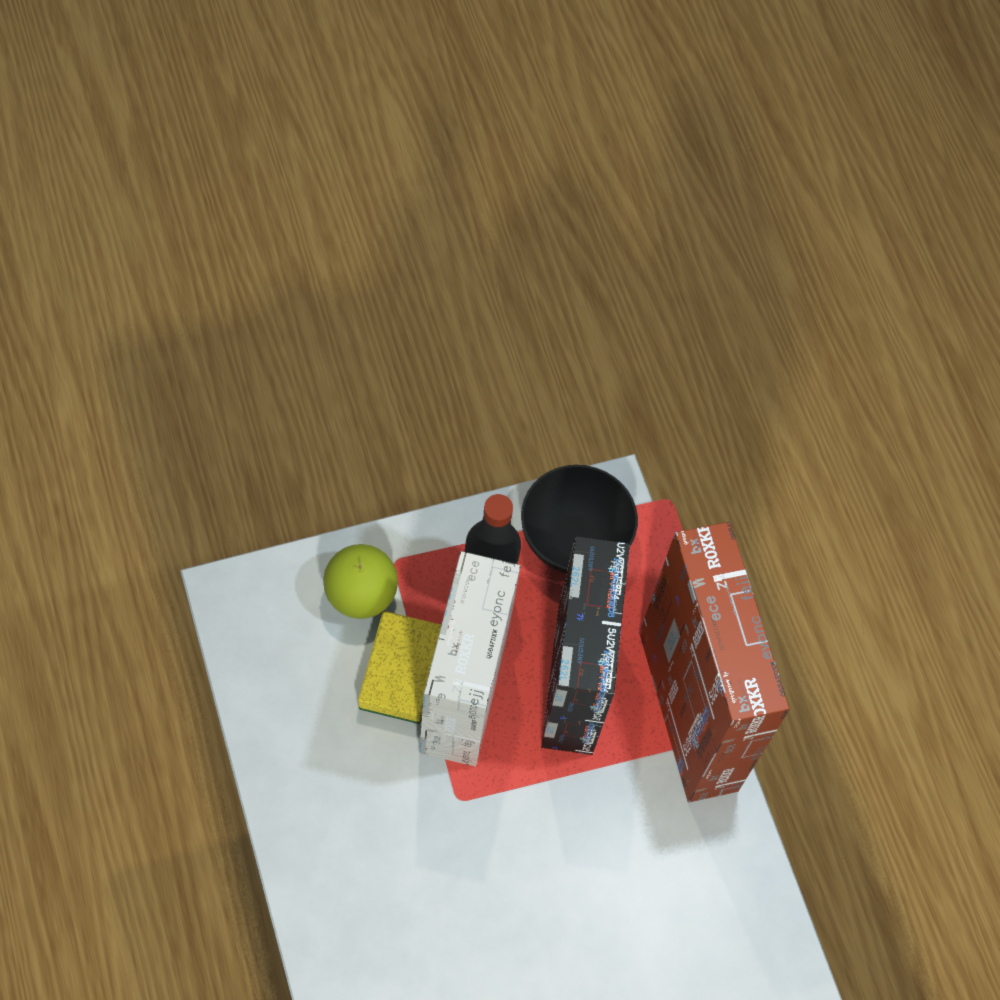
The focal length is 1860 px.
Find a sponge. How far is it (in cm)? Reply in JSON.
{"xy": [399, 667], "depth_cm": 204.5}
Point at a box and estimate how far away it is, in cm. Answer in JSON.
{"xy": [468, 658], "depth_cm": 187.7}
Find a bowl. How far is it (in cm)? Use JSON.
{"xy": [575, 512], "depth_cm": 216.8}
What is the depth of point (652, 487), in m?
2.866
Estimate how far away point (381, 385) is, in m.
2.913
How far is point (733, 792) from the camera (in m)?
2.037
